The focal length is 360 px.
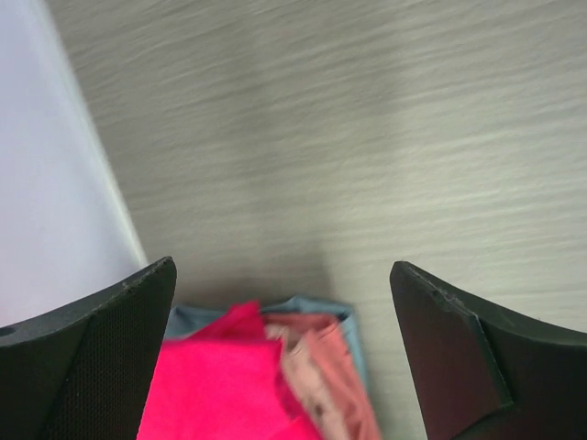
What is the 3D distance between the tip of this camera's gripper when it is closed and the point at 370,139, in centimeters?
20.2

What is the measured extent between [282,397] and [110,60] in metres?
0.363

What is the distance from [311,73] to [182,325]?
321mm

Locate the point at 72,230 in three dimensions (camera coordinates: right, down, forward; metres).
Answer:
(-0.246, 0.009, 0.396)

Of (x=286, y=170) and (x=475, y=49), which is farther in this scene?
(x=286, y=170)

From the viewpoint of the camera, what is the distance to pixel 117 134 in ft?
1.241

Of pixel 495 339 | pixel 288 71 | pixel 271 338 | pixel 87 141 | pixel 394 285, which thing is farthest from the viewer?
pixel 87 141

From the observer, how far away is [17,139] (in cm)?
35.0

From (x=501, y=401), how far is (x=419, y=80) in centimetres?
26.9

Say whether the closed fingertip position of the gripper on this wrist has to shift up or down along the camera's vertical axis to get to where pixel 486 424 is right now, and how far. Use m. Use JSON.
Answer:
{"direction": "down", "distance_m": 0.028}

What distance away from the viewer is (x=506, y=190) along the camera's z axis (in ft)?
0.993

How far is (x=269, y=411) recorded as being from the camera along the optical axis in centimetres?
32.5

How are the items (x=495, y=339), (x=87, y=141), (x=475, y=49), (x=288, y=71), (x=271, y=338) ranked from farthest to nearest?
(x=87, y=141) → (x=271, y=338) → (x=288, y=71) → (x=475, y=49) → (x=495, y=339)

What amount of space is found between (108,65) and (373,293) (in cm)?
35.1

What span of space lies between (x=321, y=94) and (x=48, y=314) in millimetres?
274

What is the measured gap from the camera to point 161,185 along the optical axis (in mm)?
387

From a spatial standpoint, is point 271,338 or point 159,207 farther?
point 159,207

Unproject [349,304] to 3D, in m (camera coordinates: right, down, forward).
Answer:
(0.059, 0.088, 0.382)

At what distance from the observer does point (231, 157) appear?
0.355m

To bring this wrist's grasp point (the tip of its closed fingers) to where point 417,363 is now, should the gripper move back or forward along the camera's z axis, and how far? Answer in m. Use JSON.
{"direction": "back", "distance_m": 0.026}

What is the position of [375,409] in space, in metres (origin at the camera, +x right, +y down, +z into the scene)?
(0.097, 0.223, 0.426)

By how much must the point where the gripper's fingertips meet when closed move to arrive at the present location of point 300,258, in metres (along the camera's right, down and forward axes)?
(0.010, 0.020, 0.228)

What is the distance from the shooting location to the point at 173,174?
379mm

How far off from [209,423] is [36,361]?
0.333 meters

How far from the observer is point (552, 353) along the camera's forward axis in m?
0.061

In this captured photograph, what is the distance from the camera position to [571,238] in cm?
30.3
